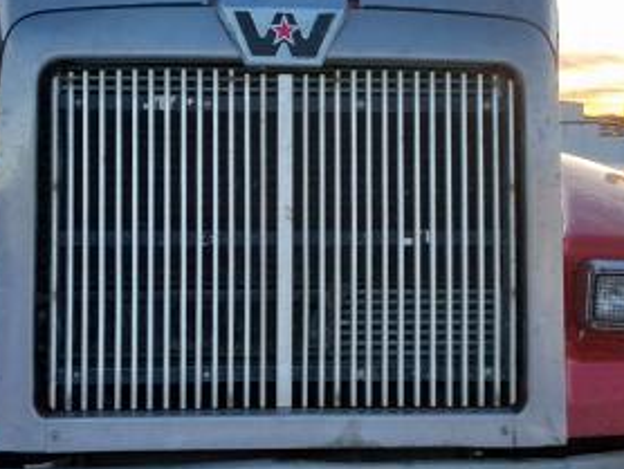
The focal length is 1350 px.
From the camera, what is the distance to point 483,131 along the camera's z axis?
319 cm

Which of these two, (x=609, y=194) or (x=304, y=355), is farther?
(x=609, y=194)

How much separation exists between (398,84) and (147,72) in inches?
23.2

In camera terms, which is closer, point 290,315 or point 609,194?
point 290,315

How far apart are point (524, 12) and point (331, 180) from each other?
0.62m

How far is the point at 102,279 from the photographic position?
3091 mm

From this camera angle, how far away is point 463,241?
3.19m

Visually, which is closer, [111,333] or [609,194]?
[111,333]

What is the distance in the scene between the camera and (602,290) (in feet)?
11.0

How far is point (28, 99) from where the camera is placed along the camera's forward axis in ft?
10.1

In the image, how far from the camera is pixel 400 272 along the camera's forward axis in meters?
3.16

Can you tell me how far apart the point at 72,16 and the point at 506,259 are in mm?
1162

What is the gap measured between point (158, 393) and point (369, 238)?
61 centimetres

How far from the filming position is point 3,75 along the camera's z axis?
309 cm

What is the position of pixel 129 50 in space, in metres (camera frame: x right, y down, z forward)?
(-0.42, -0.42, 3.07)

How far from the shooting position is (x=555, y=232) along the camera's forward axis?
3197 mm

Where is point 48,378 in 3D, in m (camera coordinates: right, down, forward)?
(-0.61, 0.33, 3.11)

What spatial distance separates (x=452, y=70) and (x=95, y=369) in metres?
1.09

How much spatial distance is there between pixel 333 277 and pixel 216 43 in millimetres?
605

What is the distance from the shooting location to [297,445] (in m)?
3.12

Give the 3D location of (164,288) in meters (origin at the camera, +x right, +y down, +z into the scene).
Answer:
(-0.34, 0.12, 3.10)
